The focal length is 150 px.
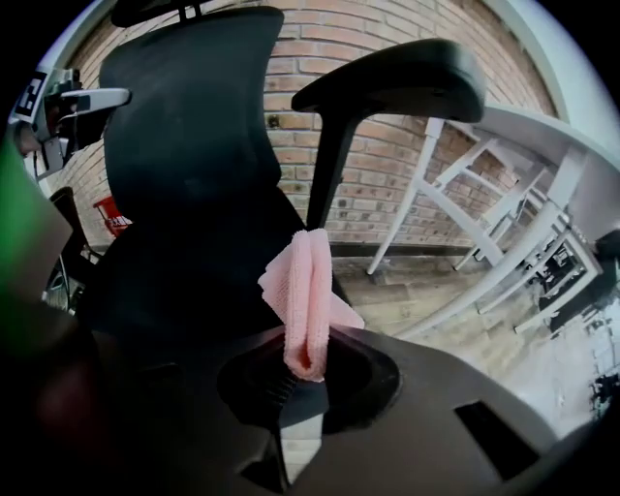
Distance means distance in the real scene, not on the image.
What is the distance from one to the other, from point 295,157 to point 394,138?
37.5cm

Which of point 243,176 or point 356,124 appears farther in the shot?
point 243,176

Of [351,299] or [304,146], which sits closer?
[304,146]

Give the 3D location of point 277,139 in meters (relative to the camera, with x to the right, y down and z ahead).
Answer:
(-0.118, -0.364, 0.422)

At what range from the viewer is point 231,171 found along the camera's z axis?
1.054ft

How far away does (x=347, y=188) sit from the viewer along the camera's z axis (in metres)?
0.571

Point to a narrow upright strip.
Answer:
(305,291)

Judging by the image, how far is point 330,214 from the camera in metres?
0.657

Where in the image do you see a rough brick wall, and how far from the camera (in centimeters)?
(388, 175), 53.2 centimeters

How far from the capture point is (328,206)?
23.6 cm

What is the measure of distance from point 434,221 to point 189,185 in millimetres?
1110

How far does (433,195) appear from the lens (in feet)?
1.104

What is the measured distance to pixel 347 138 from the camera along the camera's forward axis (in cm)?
14.1

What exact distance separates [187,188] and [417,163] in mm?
808

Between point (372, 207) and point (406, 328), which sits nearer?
point (406, 328)

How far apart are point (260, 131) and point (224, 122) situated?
0.091 m

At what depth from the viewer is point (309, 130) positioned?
16.12 inches

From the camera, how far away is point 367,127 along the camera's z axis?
1.322 ft

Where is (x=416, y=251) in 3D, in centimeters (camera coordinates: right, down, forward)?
(69.8, 2.6, 86.6)
